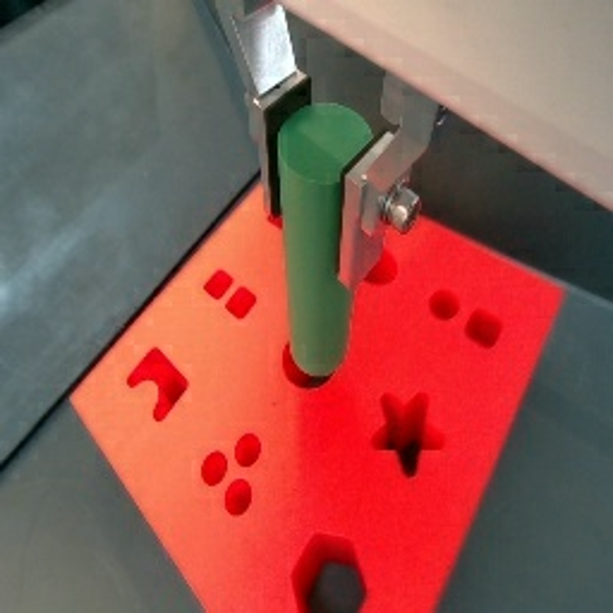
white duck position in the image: not in frame
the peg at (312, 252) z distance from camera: 0.132 m
